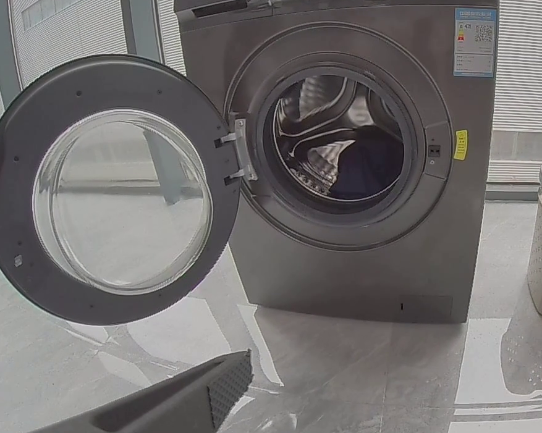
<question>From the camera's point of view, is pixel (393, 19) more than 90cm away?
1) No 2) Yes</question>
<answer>1)</answer>
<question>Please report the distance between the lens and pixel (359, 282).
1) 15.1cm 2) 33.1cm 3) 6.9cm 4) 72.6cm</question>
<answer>4)</answer>
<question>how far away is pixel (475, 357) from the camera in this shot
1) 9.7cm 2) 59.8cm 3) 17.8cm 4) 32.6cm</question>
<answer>2)</answer>
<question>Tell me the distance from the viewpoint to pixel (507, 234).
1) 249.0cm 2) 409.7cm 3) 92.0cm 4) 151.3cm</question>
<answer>3)</answer>
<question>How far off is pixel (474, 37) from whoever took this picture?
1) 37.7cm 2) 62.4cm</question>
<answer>1)</answer>
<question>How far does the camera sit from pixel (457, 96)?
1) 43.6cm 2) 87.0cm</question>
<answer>1)</answer>
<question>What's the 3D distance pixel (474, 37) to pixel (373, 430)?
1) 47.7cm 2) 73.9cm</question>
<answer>2)</answer>
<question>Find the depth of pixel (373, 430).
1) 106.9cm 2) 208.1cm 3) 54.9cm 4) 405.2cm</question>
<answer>3)</answer>
